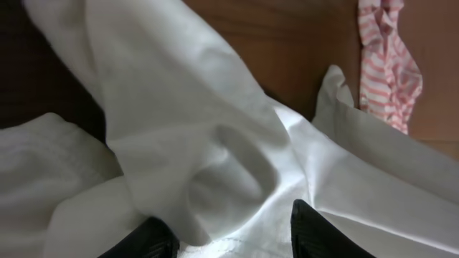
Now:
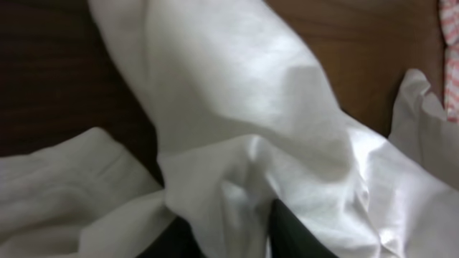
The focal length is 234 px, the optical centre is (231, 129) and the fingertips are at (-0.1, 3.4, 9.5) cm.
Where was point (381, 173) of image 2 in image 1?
[299, 143]
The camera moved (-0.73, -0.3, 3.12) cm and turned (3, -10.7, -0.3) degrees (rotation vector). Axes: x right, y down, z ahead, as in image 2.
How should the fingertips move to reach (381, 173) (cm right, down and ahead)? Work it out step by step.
Match in image 1: (299, 143)
Lens distortion: small
With the camera's turn undone = (299, 143) rotated by (-3, 10.7, 0.3) degrees = (350, 157)
Shift in x = 350 - 381 = -31 px
Pixels from centre = 350 - 231 = 119 px
Depth = (focal length * move right - pixels from centre * move ahead) / shift = (234 * (-0.73) - 119 * 3.12) / (-31) = (-170.82 - 371.28) / (-31) = -542.1 / (-31) = 17.5 cm
Right of the camera: about 11.4 cm
Down from the camera: about 3.4 cm
From the fingertips = (right, down, depth) - fingertips = (11.4, 3.4, 17.5) - (-0.1, 3.4, 9.5) = (11.5, 0.0, 8.0) cm
Would the fingertips close on that exact spot? no
